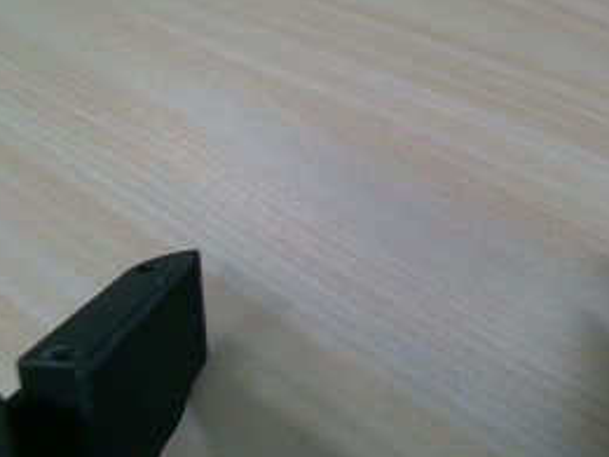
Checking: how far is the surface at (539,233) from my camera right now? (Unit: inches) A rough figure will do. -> I'd say 4 in.
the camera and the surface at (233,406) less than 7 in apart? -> yes
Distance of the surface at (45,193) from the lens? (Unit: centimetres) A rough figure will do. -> The depth is 13 cm.
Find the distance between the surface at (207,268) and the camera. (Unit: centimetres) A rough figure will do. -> The depth is 12 cm.
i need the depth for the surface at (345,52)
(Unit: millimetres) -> 145 mm from the camera.
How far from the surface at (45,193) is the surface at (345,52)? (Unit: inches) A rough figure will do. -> Just about 3 in.
